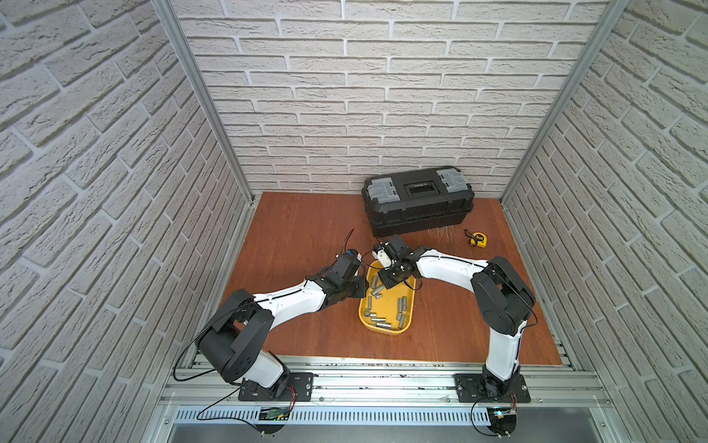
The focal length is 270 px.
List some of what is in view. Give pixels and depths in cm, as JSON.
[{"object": "black plastic toolbox", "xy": [401, 204], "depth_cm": 97.4}, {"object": "yellow tape measure", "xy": [478, 239], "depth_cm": 106.0}]
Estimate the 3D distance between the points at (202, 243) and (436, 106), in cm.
93.8
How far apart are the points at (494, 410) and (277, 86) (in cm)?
118.7
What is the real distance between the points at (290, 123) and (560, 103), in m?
0.938
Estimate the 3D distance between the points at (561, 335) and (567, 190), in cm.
48.8
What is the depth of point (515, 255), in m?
1.049
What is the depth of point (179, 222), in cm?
79.2
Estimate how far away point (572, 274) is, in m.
0.862
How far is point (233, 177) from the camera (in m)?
1.136
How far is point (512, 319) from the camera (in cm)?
50.0
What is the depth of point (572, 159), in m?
0.869
